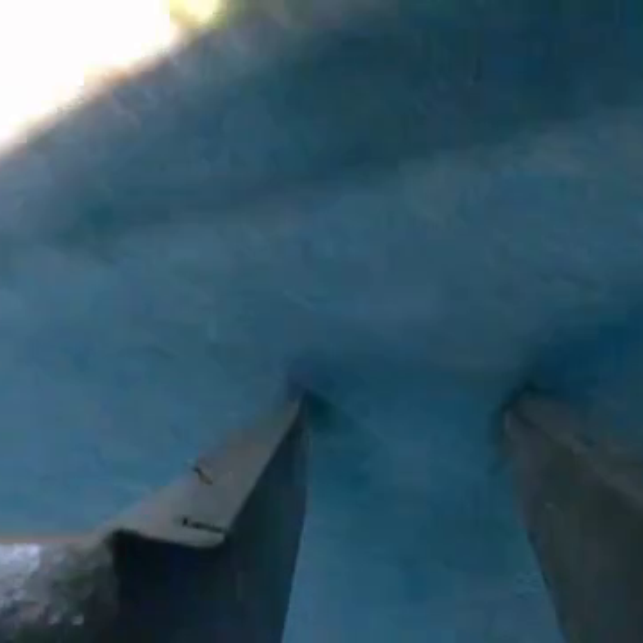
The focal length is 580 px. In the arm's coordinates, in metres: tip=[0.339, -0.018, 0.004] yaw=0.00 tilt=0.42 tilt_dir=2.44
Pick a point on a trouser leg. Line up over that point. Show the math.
Trouser leg: at (406, 467)
Spot straight below the gripper: (422, 416)
Offset right in the picture: about -0.004 m
Offset up in the picture: about -0.012 m
Picture right, in the arm's axes = (cos(yaw), sin(yaw)) = (cos(0.00), sin(0.00)) = (1.000, 0.000)
Picture up, in the arm's axes = (-sin(yaw), cos(yaw)) = (0.000, 1.000)
Move = offset right * picture right + offset up * picture up = -0.004 * (1.000, 0.000) + (-0.012) * (0.000, 1.000) = (-0.004, -0.012) m
Target = tip + move = (0.339, -0.018) + (-0.004, -0.012) = (0.335, -0.030) m
Distance to move = sqrt((-0.004)^2 + (-0.012)^2) = 0.013 m
Already lined up (within 0.02 m)? 0.013 < 0.02, so yes
